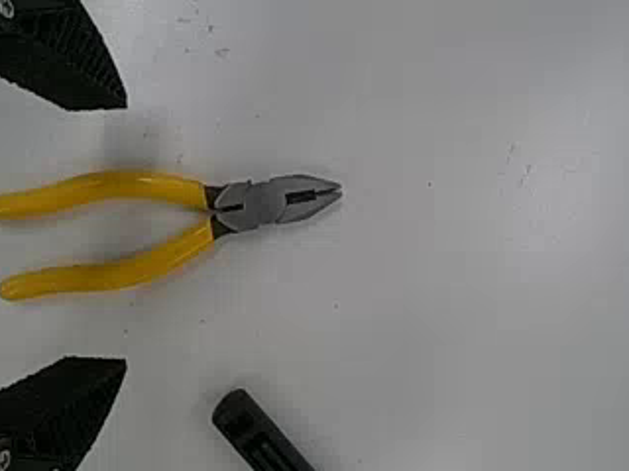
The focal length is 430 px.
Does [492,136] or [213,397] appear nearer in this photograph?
[213,397]

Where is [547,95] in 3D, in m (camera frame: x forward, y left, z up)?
(0.231, -0.122, 0.074)

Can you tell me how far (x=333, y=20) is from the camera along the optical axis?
0.208m

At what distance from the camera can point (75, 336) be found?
19.2cm

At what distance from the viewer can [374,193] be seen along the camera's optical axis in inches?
8.50

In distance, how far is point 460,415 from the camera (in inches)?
9.09

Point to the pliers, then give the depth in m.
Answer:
(262, 203), 0.195 m

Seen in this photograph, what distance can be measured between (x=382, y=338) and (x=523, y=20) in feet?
0.592

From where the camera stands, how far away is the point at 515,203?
0.231 meters

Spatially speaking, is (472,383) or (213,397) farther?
(472,383)

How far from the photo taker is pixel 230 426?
193 millimetres

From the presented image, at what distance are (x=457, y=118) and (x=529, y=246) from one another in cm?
7.8

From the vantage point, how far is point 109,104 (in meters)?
0.162

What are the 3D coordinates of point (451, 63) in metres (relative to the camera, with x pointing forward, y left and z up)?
(0.220, -0.069, 0.088)

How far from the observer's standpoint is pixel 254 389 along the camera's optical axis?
20.9 cm

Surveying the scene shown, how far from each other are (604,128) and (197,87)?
0.706ft

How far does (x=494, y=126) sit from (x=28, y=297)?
0.239m

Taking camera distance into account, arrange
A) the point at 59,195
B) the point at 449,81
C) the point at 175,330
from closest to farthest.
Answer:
1. the point at 59,195
2. the point at 175,330
3. the point at 449,81
